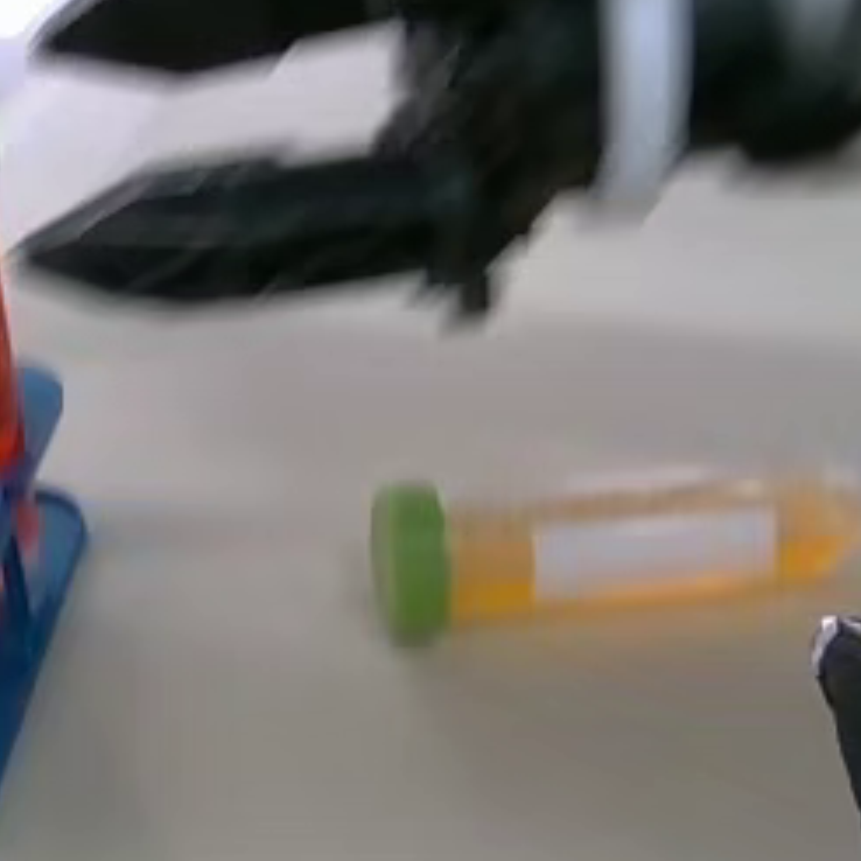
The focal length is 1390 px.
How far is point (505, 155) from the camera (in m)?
0.250
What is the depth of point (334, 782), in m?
0.294
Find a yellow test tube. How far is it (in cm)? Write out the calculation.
Position in the image: (687, 537)
Edge pixels: (376, 564), (859, 545)
Size in pixels = √((859 - 376)² + (564 - 545)²) = 483 px
Actual size ≈ 11.6 cm
Depth = focal length · actual size / size in pixels = 1390 · 11.6 / 483 = 33.4 cm
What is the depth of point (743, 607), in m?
0.328
